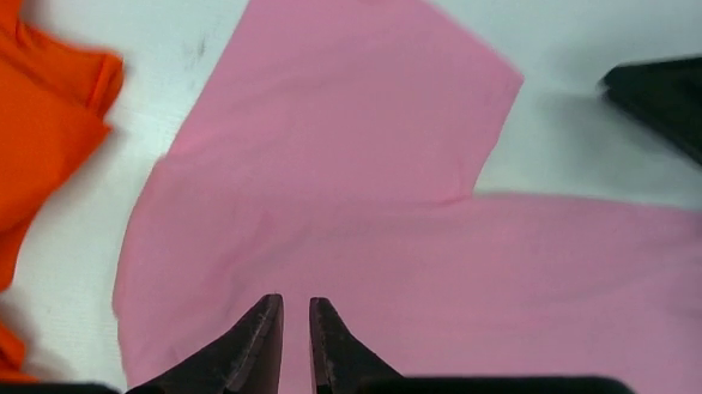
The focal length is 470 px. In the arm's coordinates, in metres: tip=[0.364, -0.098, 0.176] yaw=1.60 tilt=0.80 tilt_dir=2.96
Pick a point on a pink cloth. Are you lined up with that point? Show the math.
Pink cloth: pixel (316, 175)
Spot straight below the gripper: (255, 254)
Offset right in the image ~ 0.040 m
Offset up in the image ~ 0.050 m
Image right, in the arm's axes = (cos(yaw), sin(yaw)) = (cos(1.60), sin(1.60)) = (-0.029, 1.000)
Image up, in the arm's axes = (-sin(yaw), cos(yaw)) = (-1.000, -0.029)
Move = offset right * image right + offset up * image up = 0.040 * (-0.029, 1.000) + 0.050 * (-1.000, -0.029) = (-0.051, 0.039) m
New position = tip + move = (0.364, -0.098) + (-0.051, 0.039) = (0.313, -0.059) m
Length of the move = sqrt((-0.051)**2 + 0.039**2) = 0.064 m
Lined up (within 0.02 m)? 0.064 >= 0.02, so no
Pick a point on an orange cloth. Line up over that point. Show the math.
Orange cloth: pixel (24, 99)
Spot straight below the gripper: (255, 254)
Offset right in the image ~ -0.117 m
Offset up in the image ~ 0.083 m
Image right, in the arm's axes = (cos(yaw), sin(yaw)) = (cos(1.60), sin(1.60)) = (-0.029, 1.000)
Image up, in the arm's axes = (-sin(yaw), cos(yaw)) = (-1.000, -0.029)
Move = offset right * image right + offset up * image up = -0.117 * (-0.029, 1.000) + 0.083 * (-1.000, -0.029) = (-0.080, -0.119) m
New position = tip + move = (0.364, -0.098) + (-0.080, -0.119) = (0.284, -0.217) m
Length of the move = sqrt((-0.080)**2 + (-0.119)**2) = 0.143 m
Already lined up (within 0.02 m)? 0.143 >= 0.02, so no
